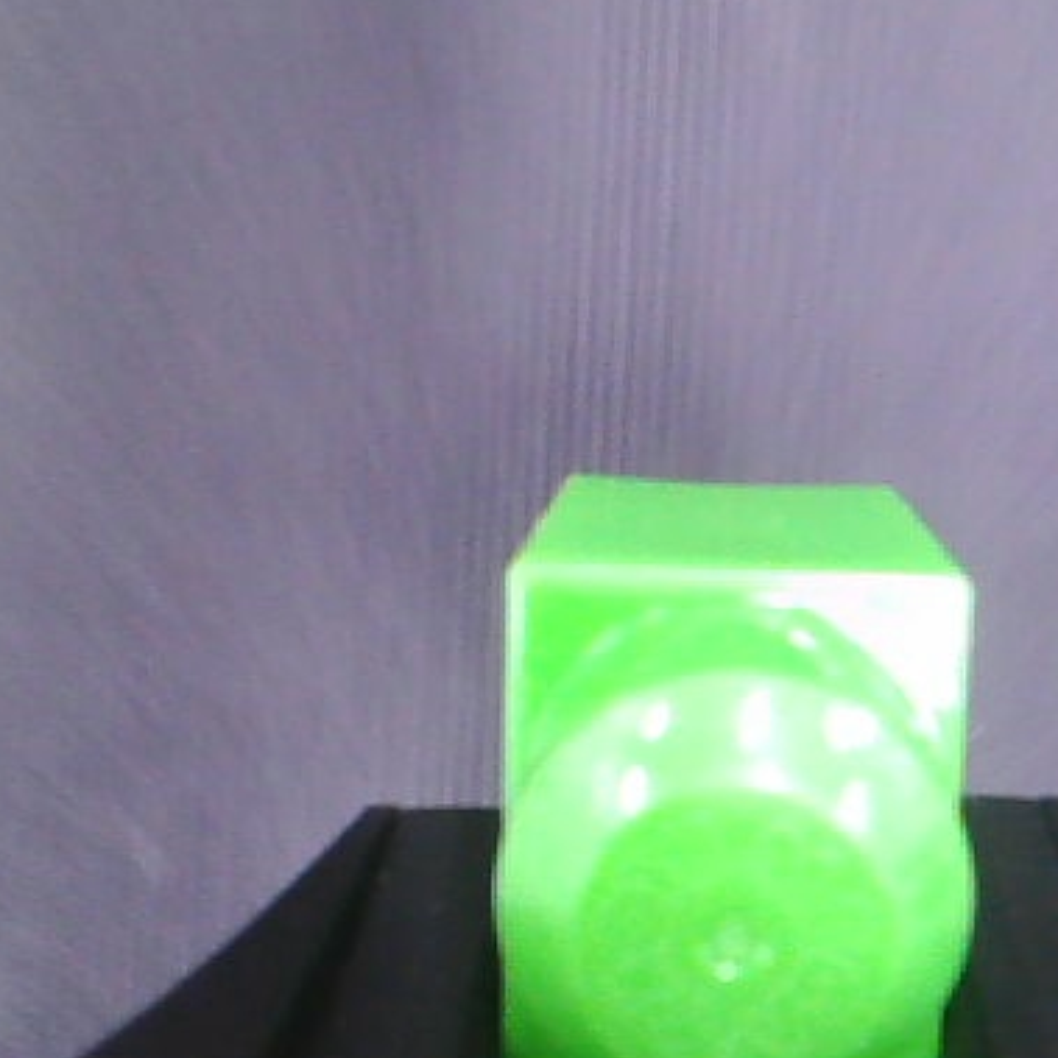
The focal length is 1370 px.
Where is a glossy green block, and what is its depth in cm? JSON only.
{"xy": [735, 883], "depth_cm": 8.5}
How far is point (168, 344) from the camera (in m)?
0.172
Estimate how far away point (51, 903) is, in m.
0.192
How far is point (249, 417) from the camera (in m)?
0.172
